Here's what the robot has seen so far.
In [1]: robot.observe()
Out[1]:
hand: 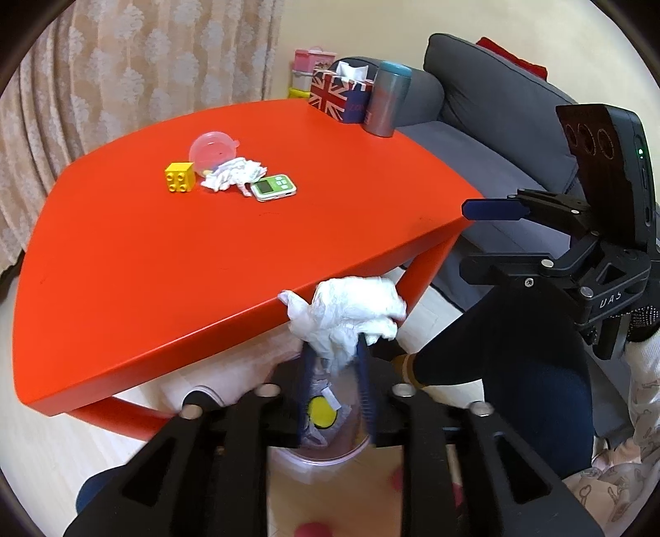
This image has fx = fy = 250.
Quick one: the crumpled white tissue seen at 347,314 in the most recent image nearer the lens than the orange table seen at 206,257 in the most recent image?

Yes.

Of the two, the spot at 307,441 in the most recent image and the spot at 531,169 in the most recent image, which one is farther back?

The spot at 531,169 in the most recent image.

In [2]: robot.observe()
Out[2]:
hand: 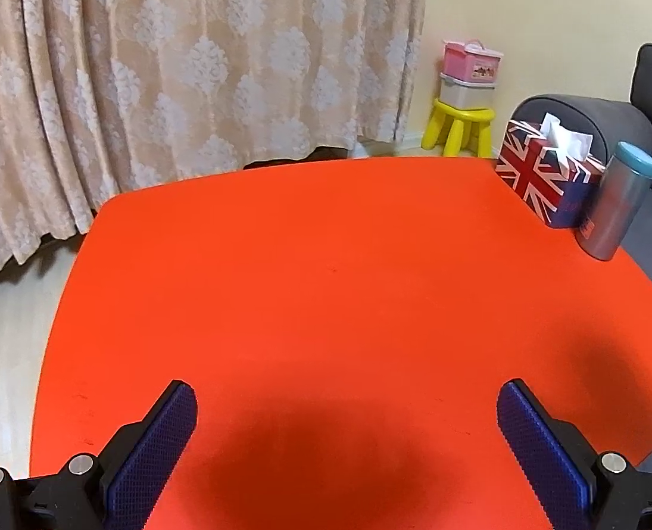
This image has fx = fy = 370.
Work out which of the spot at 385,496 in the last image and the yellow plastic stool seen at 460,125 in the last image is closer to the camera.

The spot at 385,496 in the last image.

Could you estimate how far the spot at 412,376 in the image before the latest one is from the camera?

50.1cm.

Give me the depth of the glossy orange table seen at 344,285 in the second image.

35.3cm.

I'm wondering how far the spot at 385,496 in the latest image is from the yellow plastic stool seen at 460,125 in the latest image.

156.0cm.

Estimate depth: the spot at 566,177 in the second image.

39.2cm.

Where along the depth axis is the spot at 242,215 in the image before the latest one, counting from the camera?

24.5cm.

